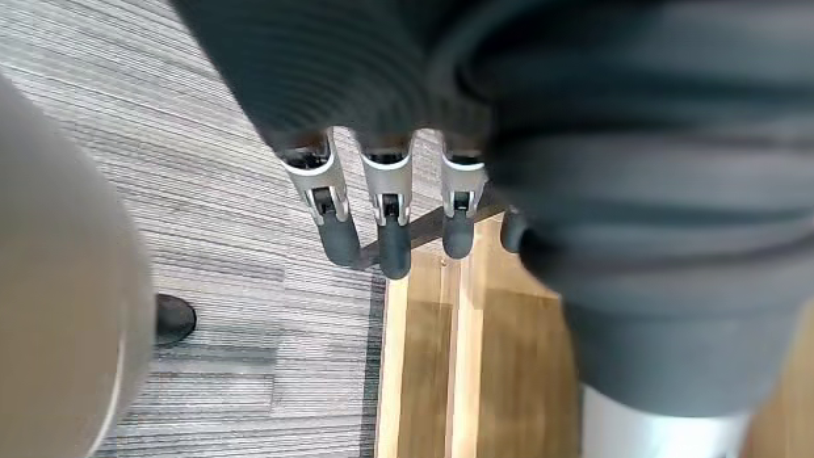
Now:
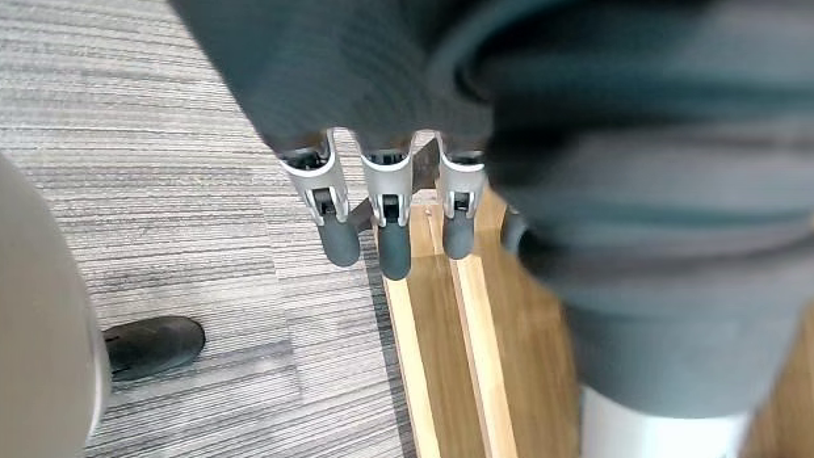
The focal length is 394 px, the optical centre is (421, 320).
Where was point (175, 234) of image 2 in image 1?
[200, 221]
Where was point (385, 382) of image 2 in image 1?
[358, 416]
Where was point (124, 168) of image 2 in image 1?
[173, 151]
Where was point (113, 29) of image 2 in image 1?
hidden
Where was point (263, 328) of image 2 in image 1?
[253, 331]
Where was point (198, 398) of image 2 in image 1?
[168, 383]
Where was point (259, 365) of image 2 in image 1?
[238, 366]
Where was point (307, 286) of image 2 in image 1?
[309, 302]
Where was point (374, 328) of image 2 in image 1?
[362, 359]
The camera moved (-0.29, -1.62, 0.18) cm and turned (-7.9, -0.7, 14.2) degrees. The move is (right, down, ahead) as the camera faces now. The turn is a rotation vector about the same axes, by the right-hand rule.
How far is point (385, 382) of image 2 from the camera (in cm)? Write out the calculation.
In image 1: (358, 416)
Lens distortion: small
Corrected for the turn = (358, 416) rotated by (7.9, 0.7, -14.2) degrees = (383, 372)
Shift in y = 372 - 382 = -10 px
Pixels from centre = 372 - 320 = 52 px
Depth = (focal length · move down - pixels from centre · move ahead) / shift = (394 · (-1.62) - 52 · 0.18) / (-10) = (-638.28 - 9.36) / (-10) = -647.64 / (-10) = 64.8 cm
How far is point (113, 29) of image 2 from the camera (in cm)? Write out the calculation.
In image 1: hidden, so can't triangulate
Depth ≈ 48.5 cm
